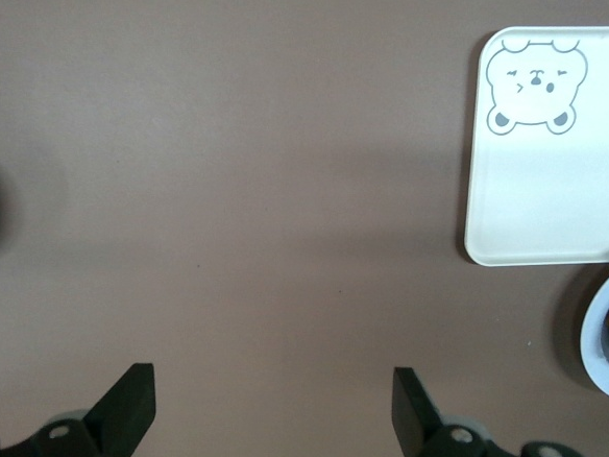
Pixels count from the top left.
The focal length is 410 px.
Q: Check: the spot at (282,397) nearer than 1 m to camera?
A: yes
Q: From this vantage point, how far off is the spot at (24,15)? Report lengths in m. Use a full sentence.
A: The distance between the lens and the spot at (24,15) is 0.411 m.
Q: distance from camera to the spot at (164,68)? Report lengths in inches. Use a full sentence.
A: Relative to the camera, the spot at (164,68) sits at a depth of 16.9 in.
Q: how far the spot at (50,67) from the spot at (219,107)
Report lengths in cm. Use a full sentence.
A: In the real scene, the spot at (50,67) and the spot at (219,107) are separated by 18.0 cm, point to point.
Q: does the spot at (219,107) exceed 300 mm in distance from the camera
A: yes
